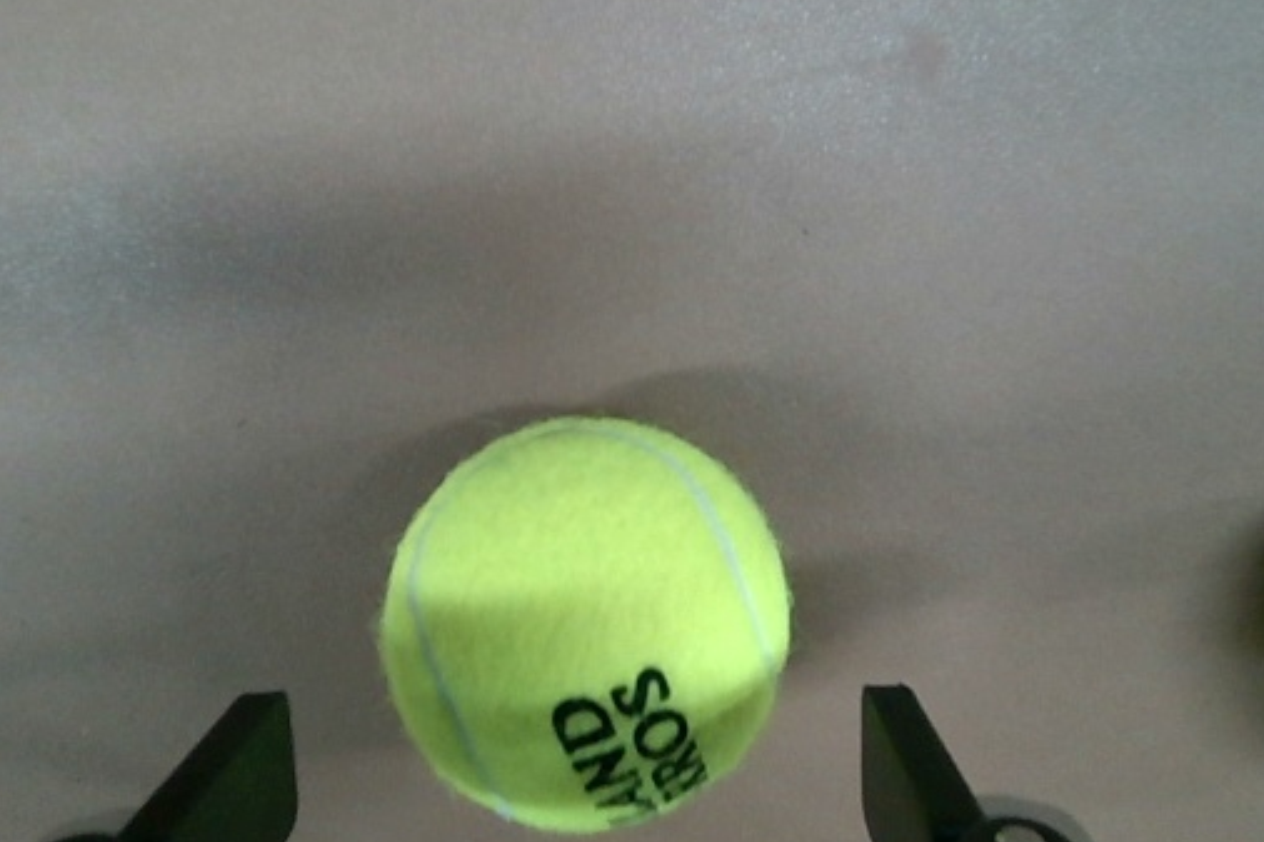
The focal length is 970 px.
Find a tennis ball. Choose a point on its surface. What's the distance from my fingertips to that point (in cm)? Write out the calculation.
Where the fingertips would meet: pixel (579, 708), depth: about 16.4 cm
Tennis ball: pixel (583, 638), depth: about 13.2 cm
Forward = object depth - fingertip depth = 13.2 - 16.4 = -3.2 cm
Right of the fingertips: about 0.3 cm
Down from the fingertips: about -2.1 cm
Straight-line distance = sqrt(forward^2 + right^2 + down^2) = sqrt((-3.2)^2 + 0.3^2 + (-2.1)^2) = 3.8 cm
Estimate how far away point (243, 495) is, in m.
0.191
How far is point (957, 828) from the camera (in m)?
0.113
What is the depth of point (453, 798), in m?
0.206
